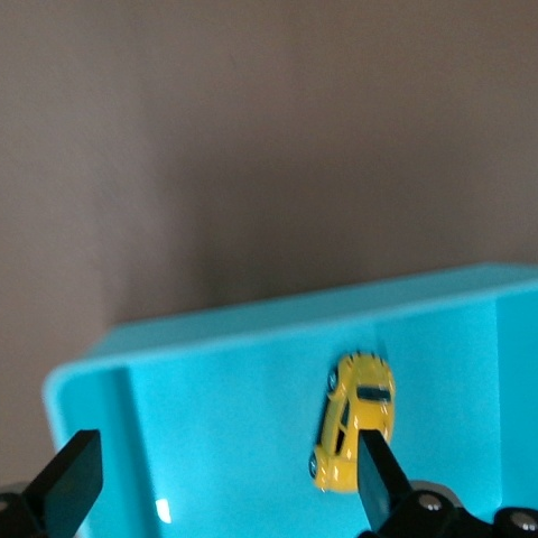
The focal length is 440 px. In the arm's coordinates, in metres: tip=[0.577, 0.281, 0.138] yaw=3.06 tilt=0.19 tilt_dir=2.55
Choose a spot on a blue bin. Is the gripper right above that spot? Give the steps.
Blue bin: at (203, 402)
Spot straight below the gripper: (209, 326)
Error right in the image: about -0.007 m
Error up in the image: about -0.057 m
Image right, in the arm's axes = (cos(yaw), sin(yaw)) = (cos(3.06), sin(3.06)) = (-0.997, 0.082)
Image up, in the arm's axes = (-sin(yaw), cos(yaw)) = (-0.082, -0.997)
Move = error right * image right + error up * image up = -0.007 * (-0.997, 0.082) + (-0.057) * (-0.082, -0.997) = (0.012, 0.056) m
New position = tip + move = (0.577, 0.281) + (0.012, 0.056) = (0.589, 0.337) m
Length of the move = sqrt(0.012^2 + 0.056^2) = 0.057 m
Lined up (within 0.02 m)? 0.057 >= 0.02, so no
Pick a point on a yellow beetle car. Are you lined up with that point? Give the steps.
Yellow beetle car: at (360, 383)
Spot straight below the gripper: (209, 326)
Error right in the image: about 0.098 m
Error up in the image: about -0.037 m
Image right, in the arm's axes = (cos(yaw), sin(yaw)) = (cos(3.06), sin(3.06)) = (-0.997, 0.082)
Image up, in the arm's axes = (-sin(yaw), cos(yaw)) = (-0.082, -0.997)
Move = error right * image right + error up * image up = 0.098 * (-0.997, 0.082) + (-0.037) * (-0.082, -0.997) = (-0.095, 0.045) m
New position = tip + move = (0.577, 0.281) + (-0.095, 0.045) = (0.482, 0.326) m
Length of the move = sqrt((-0.095)^2 + 0.045^2) = 0.105 m
Lined up (within 0.02 m)? 0.105 >= 0.02, so no
